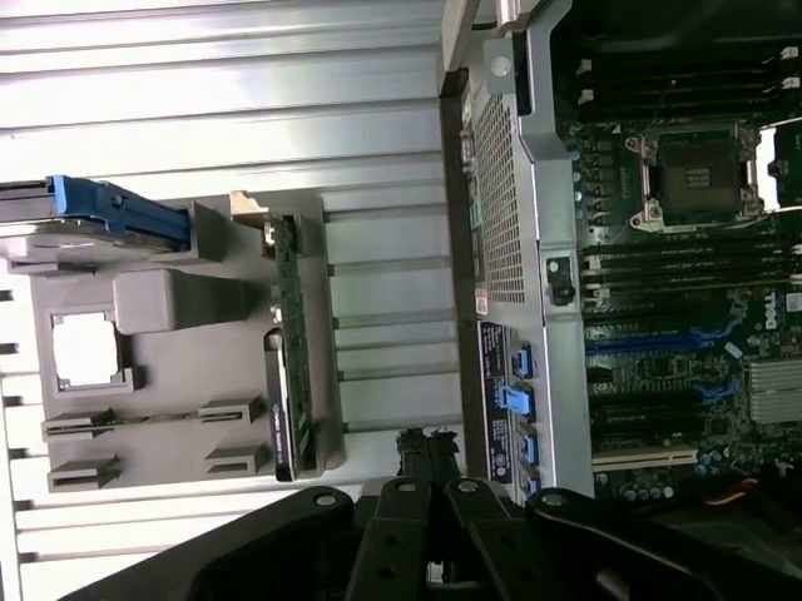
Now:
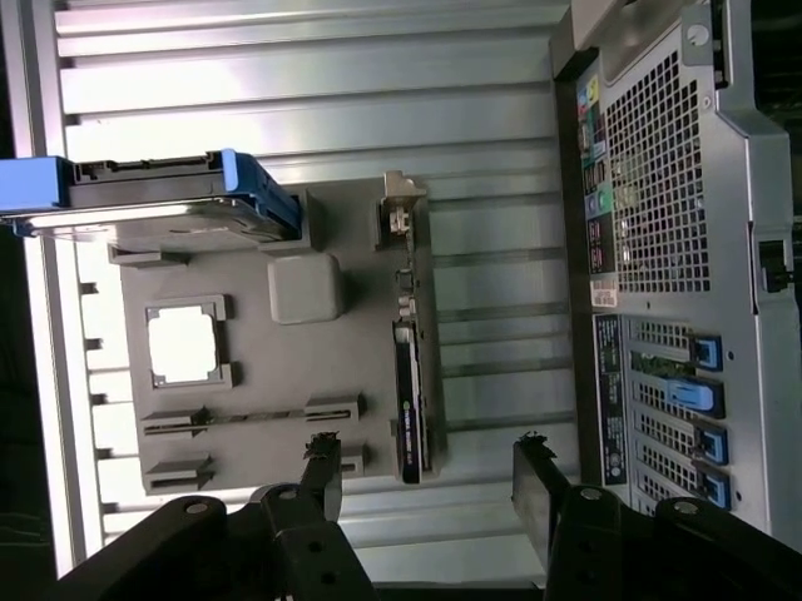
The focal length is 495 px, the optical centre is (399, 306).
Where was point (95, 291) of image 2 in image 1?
[11, 298]
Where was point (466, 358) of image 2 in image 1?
[367, 362]
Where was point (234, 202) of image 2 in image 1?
[79, 222]
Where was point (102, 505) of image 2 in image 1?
[14, 502]
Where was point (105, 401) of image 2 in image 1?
[21, 403]
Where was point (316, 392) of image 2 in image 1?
[216, 395]
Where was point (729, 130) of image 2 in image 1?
[525, 155]
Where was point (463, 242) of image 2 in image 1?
[357, 251]
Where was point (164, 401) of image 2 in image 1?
[73, 403]
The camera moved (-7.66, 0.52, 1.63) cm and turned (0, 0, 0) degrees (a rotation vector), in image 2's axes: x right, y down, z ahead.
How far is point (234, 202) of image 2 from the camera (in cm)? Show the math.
Match in image 1: (79, 222)
Lens distortion: small
With the camera's turn undone = (79, 222) rotated by (0, 0, 0) degrees = (79, 222)
Shift in x = 79 − 234 = -155 px
Pixels from centre = 79 − 399 = -320 px
Depth = (focal length × move right − pixels from centre × move ahead) / shift = (495 × (-7.66) − (-320) × 1.63) / (-155) = (-3791.7 − (-521.6)) / (-155) = -3270.1 / (-155) = 21.1 cm
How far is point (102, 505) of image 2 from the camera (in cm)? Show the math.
Match in image 1: (14, 502)
Lens distortion: small
With the camera's turn undone = (14, 502) rotated by (0, 0, 0) degrees = (14, 502)
Shift in x = 14 − 102 = -88 px
Pixels from centre = 14 − 399 = -385 px
Depth = (focal length × move right − pixels from centre × move ahead) / shift = (495 × (-7.66) − (-385) × 1.63) / (-88) = (-3791.7 − (-627.55)) / (-88) = -3164.15 / (-88) = 36.0 cm
